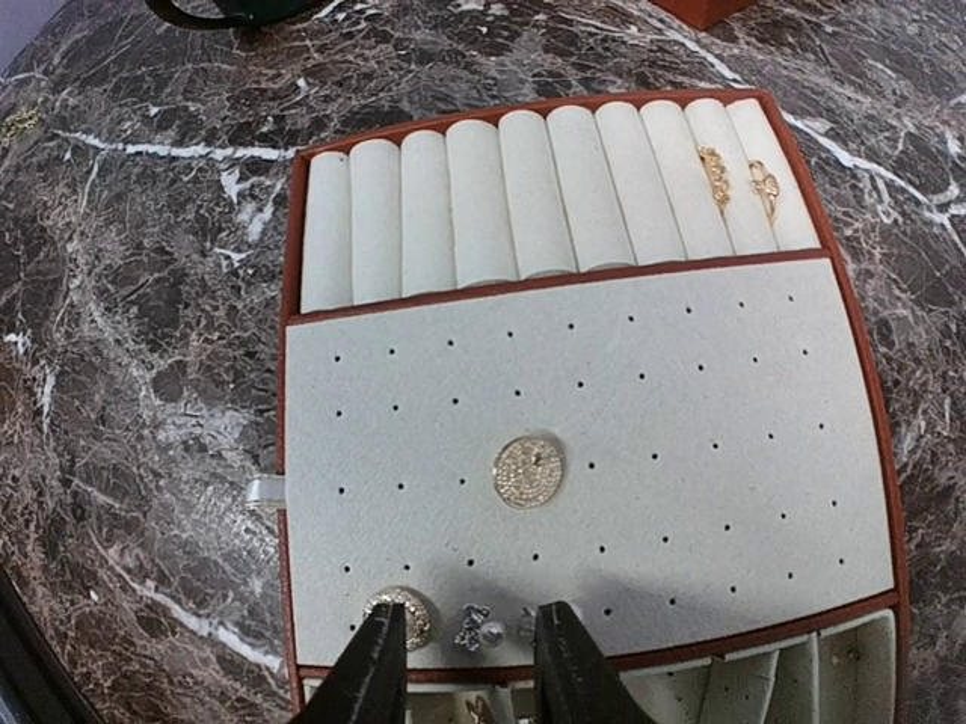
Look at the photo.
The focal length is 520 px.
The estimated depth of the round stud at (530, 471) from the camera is 11 cm.
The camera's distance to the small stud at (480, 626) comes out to 10 cm.
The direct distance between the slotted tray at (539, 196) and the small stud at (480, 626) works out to 11 cm.
